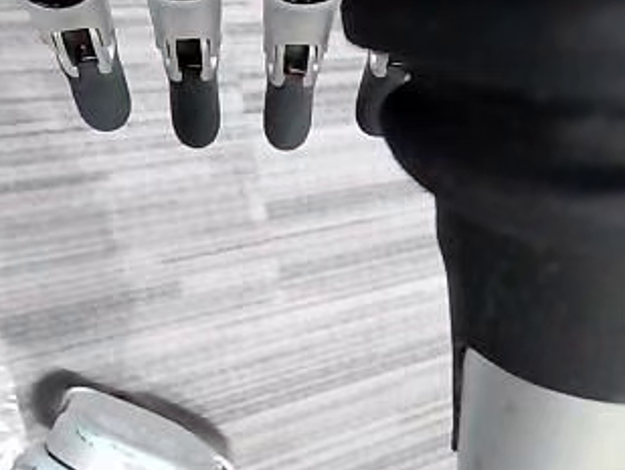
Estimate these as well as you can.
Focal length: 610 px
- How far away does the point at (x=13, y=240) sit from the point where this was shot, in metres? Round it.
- 0.49 m
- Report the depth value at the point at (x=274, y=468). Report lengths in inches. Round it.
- 23 in
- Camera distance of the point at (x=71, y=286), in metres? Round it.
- 0.51 m
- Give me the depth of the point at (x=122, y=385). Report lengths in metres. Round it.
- 0.52 m
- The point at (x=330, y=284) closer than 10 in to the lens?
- No
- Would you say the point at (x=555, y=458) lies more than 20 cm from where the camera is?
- No
